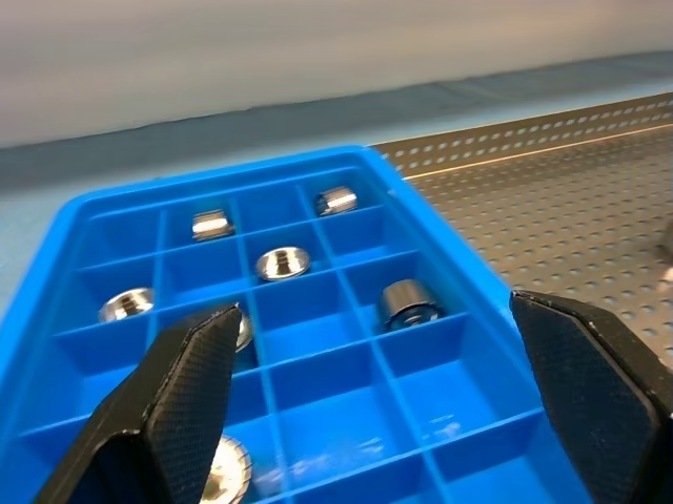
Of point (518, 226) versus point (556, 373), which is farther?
point (518, 226)

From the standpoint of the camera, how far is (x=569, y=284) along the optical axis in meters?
0.365

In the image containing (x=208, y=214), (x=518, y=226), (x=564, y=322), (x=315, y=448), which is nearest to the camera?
(x=564, y=322)

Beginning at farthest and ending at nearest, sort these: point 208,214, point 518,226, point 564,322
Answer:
point 518,226 > point 208,214 > point 564,322

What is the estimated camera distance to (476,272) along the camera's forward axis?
218 millimetres

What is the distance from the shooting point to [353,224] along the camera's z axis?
0.300 meters

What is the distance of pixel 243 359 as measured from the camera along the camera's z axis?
0.771ft

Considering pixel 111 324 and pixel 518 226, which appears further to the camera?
pixel 518 226

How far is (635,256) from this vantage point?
15.29 inches

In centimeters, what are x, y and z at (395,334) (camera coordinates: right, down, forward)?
(2.9, 4.1, 21.3)

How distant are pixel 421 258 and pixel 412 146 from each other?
0.936ft

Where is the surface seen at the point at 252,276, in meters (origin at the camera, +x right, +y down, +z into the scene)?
(-0.058, 0.015, 0.285)

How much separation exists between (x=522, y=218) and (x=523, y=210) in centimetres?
1.8

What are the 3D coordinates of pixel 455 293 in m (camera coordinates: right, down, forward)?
(0.065, 0.022, 0.229)

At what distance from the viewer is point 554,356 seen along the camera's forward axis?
8.4 cm

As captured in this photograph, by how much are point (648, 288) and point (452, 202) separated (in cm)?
20.6

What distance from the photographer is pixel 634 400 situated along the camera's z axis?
0.202 ft

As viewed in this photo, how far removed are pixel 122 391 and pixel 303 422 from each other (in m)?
0.168

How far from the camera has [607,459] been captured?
0.069 m

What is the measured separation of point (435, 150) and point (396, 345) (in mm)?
368

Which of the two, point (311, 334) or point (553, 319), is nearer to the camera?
point (553, 319)

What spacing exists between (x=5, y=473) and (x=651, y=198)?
1.966 ft

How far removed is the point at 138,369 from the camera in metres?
0.070
